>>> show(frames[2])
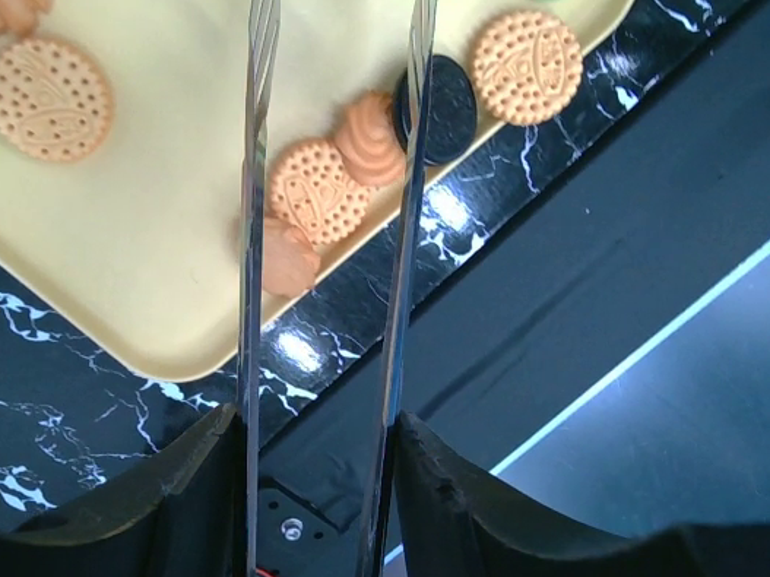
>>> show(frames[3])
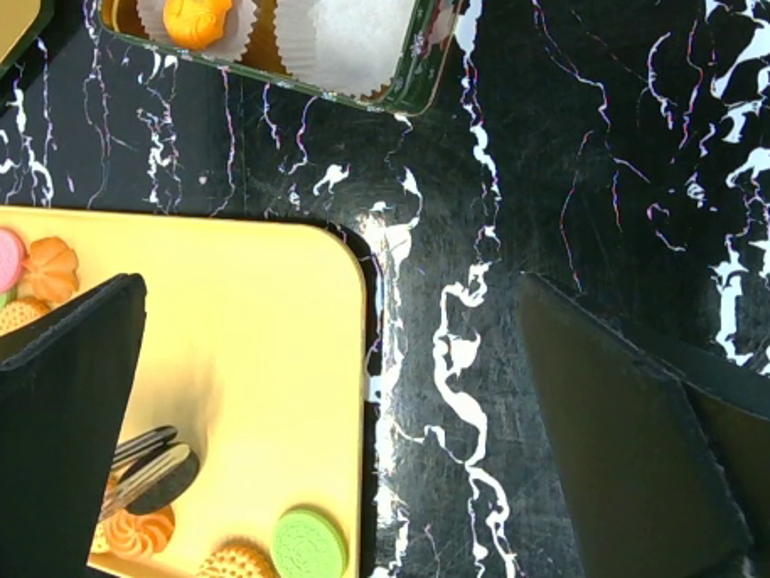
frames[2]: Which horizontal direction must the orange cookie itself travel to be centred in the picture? left
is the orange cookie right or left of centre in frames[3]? left
